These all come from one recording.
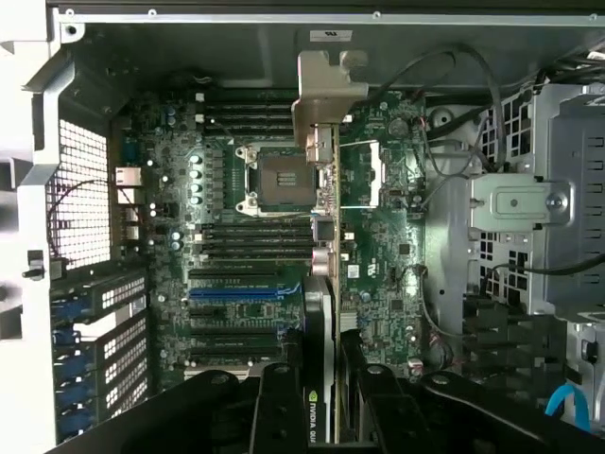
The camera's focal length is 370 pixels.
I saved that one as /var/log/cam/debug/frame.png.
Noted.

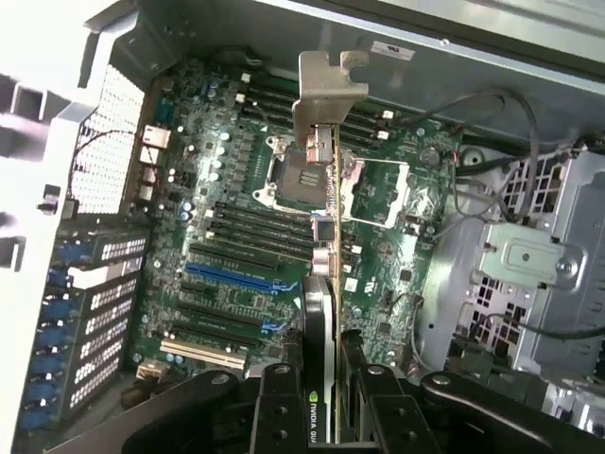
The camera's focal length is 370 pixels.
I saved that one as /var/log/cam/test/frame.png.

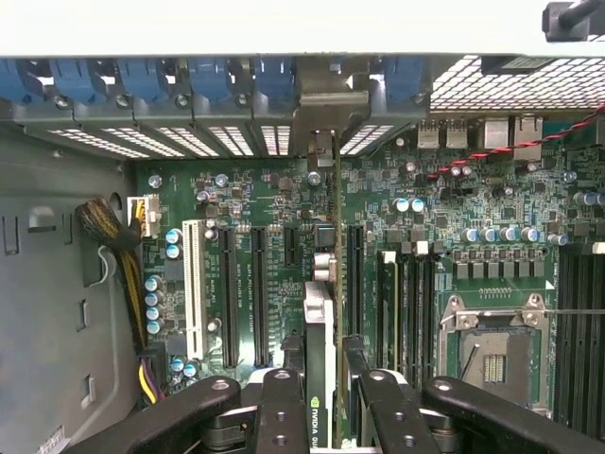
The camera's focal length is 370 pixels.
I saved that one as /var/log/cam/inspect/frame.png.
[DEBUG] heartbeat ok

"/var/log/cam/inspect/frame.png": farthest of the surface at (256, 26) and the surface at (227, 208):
The surface at (227, 208).
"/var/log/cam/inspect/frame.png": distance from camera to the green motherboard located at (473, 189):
240 mm.
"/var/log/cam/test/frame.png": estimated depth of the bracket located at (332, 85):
127 mm.
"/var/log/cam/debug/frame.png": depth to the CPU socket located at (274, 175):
378 mm.
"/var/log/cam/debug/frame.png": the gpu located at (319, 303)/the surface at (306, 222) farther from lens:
The surface at (306, 222).
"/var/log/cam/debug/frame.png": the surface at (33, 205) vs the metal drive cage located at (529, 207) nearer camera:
The surface at (33, 205).
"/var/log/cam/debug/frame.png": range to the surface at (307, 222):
382 mm.
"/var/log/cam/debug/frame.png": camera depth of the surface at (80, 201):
294 mm.
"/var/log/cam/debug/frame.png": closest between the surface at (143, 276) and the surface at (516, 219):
The surface at (516, 219).
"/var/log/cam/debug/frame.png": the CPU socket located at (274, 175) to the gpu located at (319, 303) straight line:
249 mm.
